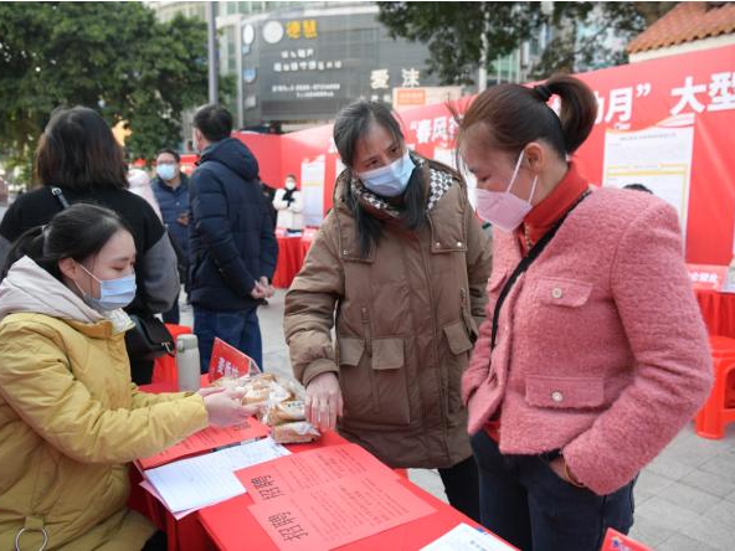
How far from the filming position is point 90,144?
1966 millimetres

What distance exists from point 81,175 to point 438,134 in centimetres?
542

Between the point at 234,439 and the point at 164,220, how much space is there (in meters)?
4.03

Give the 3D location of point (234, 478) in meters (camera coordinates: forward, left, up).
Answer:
(1.29, 0.30, -0.45)

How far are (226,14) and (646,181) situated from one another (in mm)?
34990

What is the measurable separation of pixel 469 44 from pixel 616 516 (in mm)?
10962

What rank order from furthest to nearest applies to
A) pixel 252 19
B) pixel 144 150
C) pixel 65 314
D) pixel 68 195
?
pixel 252 19, pixel 144 150, pixel 68 195, pixel 65 314

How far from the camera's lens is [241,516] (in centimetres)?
114

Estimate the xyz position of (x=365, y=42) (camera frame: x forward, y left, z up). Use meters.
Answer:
(26.46, 0.08, 10.68)

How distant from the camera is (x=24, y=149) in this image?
17.8 meters

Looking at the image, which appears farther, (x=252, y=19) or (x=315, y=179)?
(x=252, y=19)

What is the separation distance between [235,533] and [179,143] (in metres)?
18.9

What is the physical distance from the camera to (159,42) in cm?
1595

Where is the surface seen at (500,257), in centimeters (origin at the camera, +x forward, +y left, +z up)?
(126, -29, 4)

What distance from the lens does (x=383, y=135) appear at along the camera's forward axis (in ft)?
5.11

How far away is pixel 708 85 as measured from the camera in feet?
13.5

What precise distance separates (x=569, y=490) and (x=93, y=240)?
3.97 ft

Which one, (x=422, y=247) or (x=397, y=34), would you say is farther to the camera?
(x=397, y=34)

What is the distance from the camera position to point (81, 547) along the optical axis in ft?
4.25

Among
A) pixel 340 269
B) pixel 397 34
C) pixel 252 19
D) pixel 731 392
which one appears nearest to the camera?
pixel 340 269

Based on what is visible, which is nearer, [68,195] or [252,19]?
[68,195]

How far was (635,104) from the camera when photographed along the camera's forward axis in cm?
461

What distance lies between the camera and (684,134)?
14.1ft
